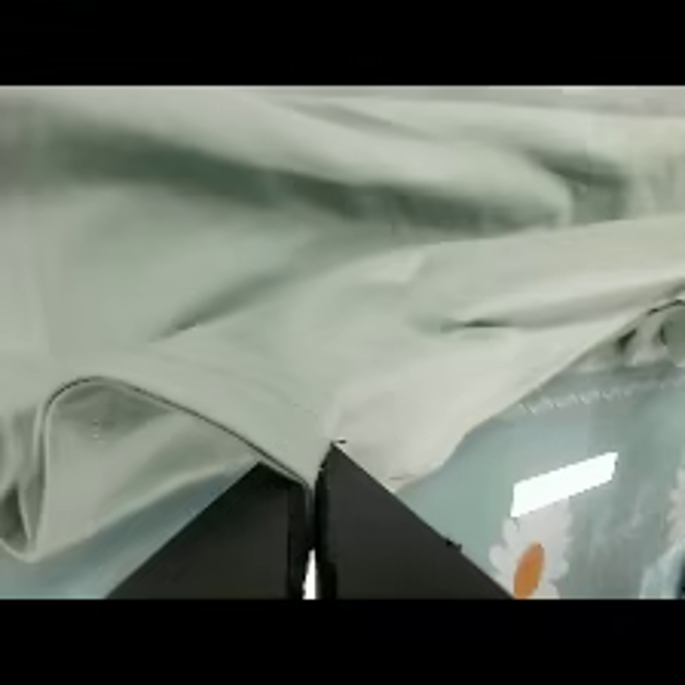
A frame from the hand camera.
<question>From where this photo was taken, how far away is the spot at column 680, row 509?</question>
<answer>63.4 centimetres</answer>
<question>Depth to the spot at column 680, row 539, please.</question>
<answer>65.0 centimetres</answer>
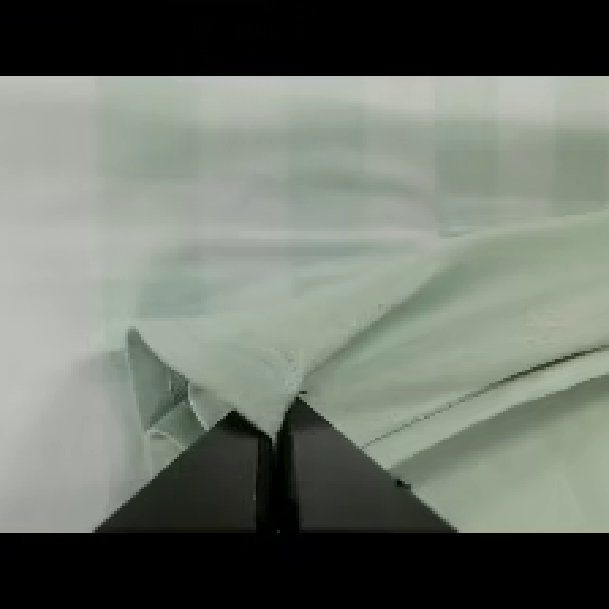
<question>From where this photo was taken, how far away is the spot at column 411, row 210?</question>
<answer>30.1 centimetres</answer>
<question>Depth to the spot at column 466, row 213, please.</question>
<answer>31.5 centimetres</answer>
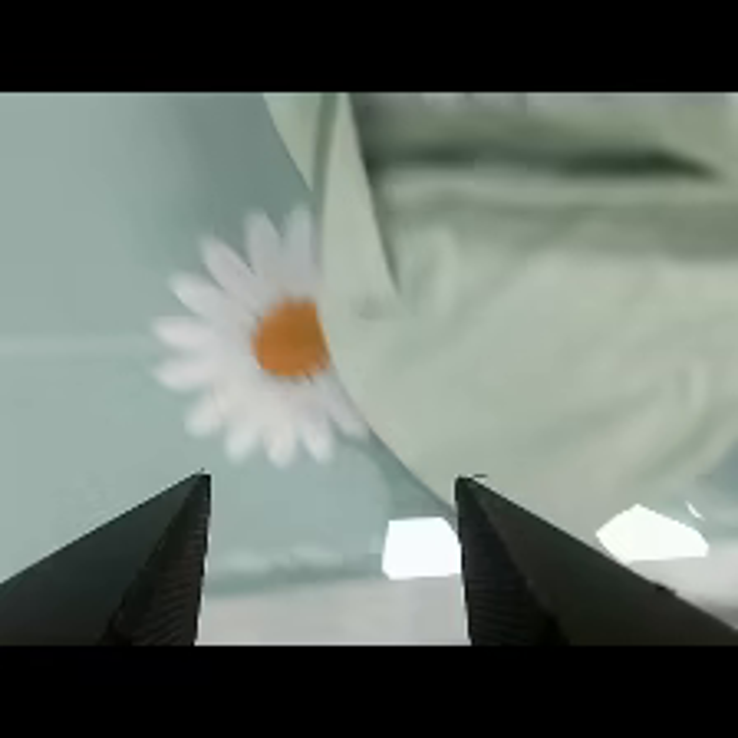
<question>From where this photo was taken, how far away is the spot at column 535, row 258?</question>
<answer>36.7 centimetres</answer>
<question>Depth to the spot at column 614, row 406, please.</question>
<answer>40.4 centimetres</answer>
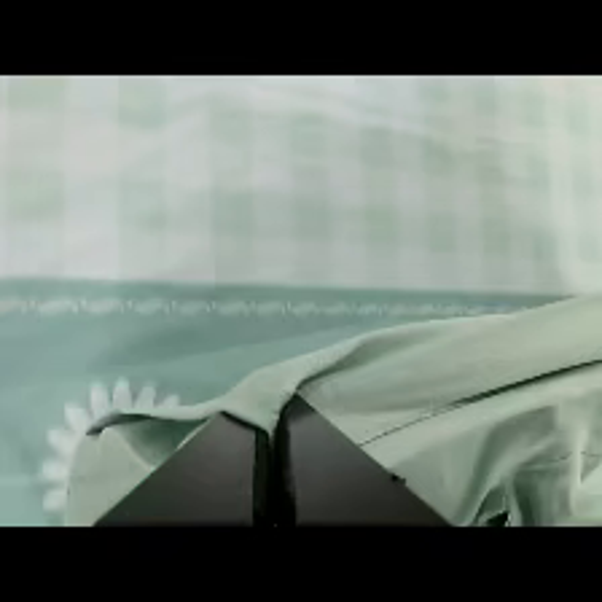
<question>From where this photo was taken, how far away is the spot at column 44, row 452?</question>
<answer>43.6 centimetres</answer>
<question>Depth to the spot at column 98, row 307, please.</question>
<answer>46.8 centimetres</answer>
